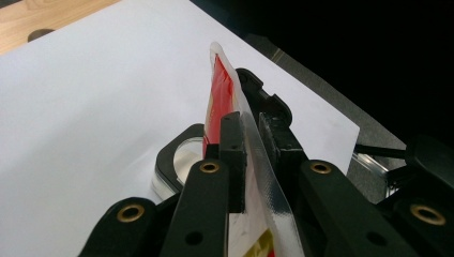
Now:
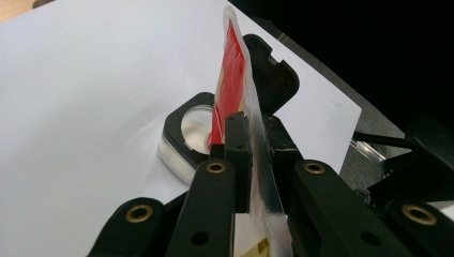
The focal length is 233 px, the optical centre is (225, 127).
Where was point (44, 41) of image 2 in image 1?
[38, 74]
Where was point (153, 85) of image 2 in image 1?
[147, 113]
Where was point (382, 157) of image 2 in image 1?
[385, 169]
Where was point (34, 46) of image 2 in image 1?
[28, 80]
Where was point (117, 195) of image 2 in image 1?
hidden
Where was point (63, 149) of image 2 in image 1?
[54, 185]
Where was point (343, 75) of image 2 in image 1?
[340, 88]
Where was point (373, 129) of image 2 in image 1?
[373, 140]
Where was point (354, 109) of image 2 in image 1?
[353, 128]
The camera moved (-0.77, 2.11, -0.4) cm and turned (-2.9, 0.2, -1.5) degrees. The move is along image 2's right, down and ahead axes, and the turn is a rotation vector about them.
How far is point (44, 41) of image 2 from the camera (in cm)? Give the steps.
Match in image 1: (38, 74)
Lens distortion: small
Corrected for the turn = (38, 74) rotated by (2.9, -0.2, 1.5) degrees = (36, 56)
Disparity in y = 56 - 41 = 15 px
Pixels from centre = 56 - 127 = -71 px
Depth = (focal length * move down - pixels from centre * move ahead) / disparity = (233 * 2.11 - (-71) * (-0.4)) / 15 = (491.63 - 28.4) / 15 = 463.23 / 15 = 30.9 cm
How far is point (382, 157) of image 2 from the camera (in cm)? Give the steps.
Match in image 1: (385, 169)
Lens distortion: small
Corrected for the turn = (385, 169) rotated by (2.9, -0.2, 1.5) degrees = (382, 161)
Disparity in y = 161 - 157 = 4 px, too small to triangulate
Estimated depth: about 131.7 cm
